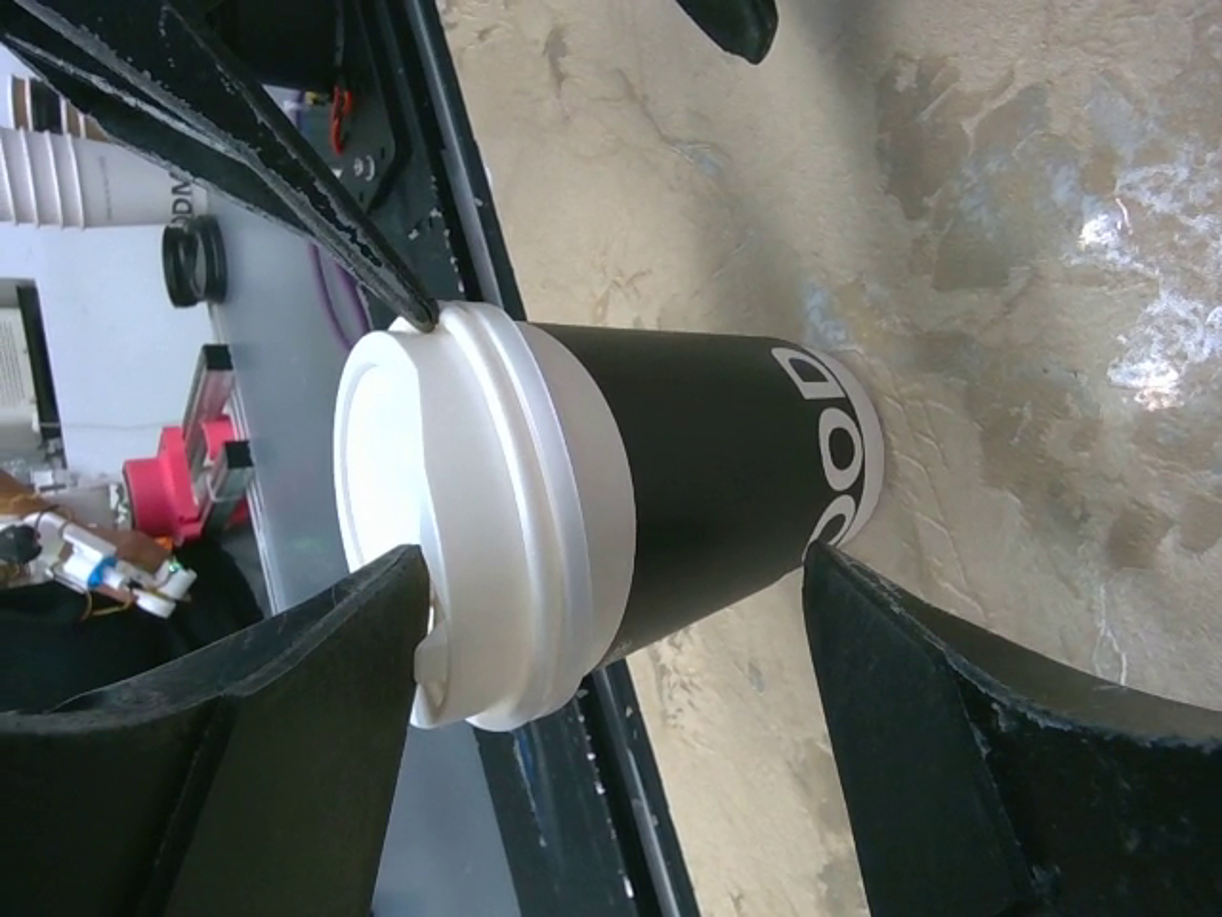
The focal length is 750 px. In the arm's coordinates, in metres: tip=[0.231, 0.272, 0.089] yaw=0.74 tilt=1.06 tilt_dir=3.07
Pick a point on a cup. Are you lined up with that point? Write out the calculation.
Cup: pixel (596, 486)
Spot straight below the gripper: (857, 499)
Offset right in the image ≈ 0.010 m, ignoring height (the point only appears left of the landing spot because of the viewpoint)
Offset up in the image ≈ 0.018 m
Image right, in the arm's axes = (cos(yaw), sin(yaw)) = (cos(0.74), sin(0.74)) = (0.738, 0.674)
Image up, in the arm's axes = (-sin(yaw), cos(yaw)) = (-0.674, 0.738)
Move = offset right × image right + offset up × image up = 0.010 × (0.738, 0.674) + 0.018 × (-0.674, 0.738) = (-0.005, 0.020) m
Target = tip + move = (0.231, 0.272) + (-0.005, 0.020) = (0.226, 0.292) m
Length of the move = √((-0.005)² + 0.020²) = 0.021 m
Lined up (within 0.02 m)? 0.021 ≥ 0.02, so no
